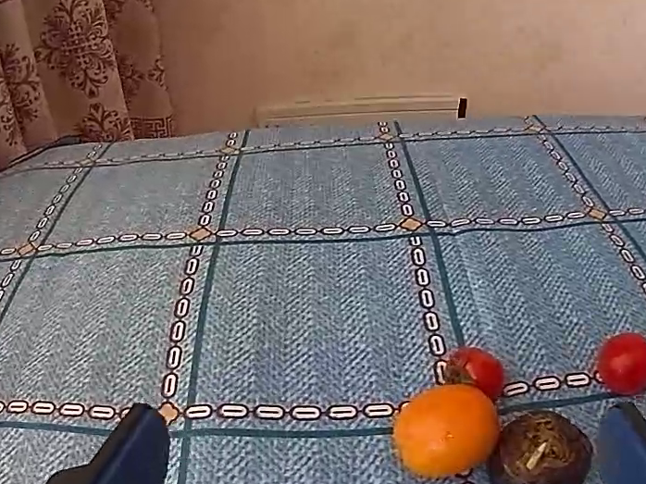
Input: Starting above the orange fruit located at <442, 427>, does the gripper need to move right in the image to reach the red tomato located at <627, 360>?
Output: yes
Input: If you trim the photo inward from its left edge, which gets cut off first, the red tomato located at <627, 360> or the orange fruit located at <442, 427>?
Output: the orange fruit
